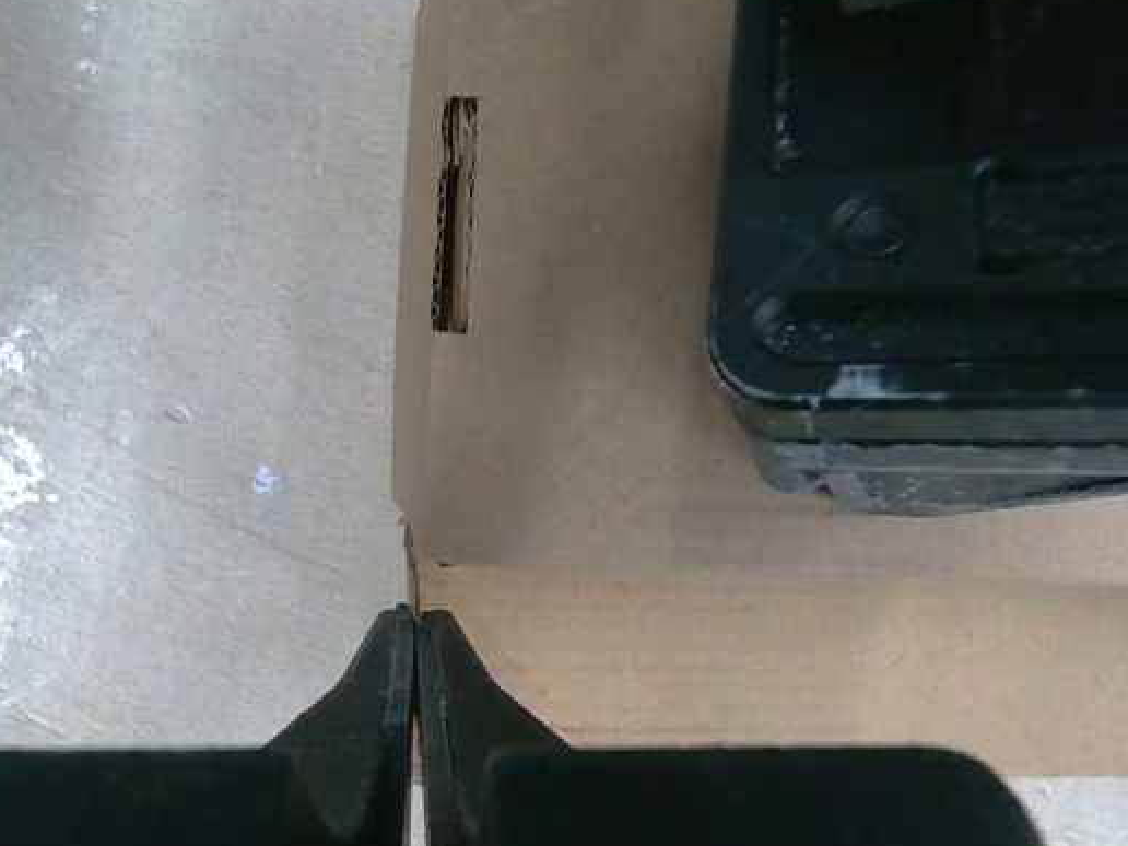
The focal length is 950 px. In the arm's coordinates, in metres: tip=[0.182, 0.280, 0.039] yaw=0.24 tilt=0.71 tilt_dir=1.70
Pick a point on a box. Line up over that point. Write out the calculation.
Box: at (1098, 637)
Going straight down, the gripper lands at: (405, 558)
Error right in the image ≈ 0.129 m
Error up in the image ≈ -0.015 m
Image right, in the arm's axes = (cos(yaw), sin(yaw)) = (cos(0.24), sin(0.24)) = (0.971, 0.238)
Image up, in the arm's axes = (-sin(yaw), cos(yaw)) = (-0.238, 0.971)
Move = error right × image right + error up × image up = 0.129 × (0.971, 0.238) + (-0.015) × (-0.238, 0.971) = (0.129, 0.016) m
Goal = tip + move = (0.182, 0.280) + (0.129, 0.016) = (0.311, 0.296) m
Length of the move = √(0.129² + 0.016²) = 0.130 m
Lined up before the move (within 0.02 m)? 0.130 ≥ 0.02, so no
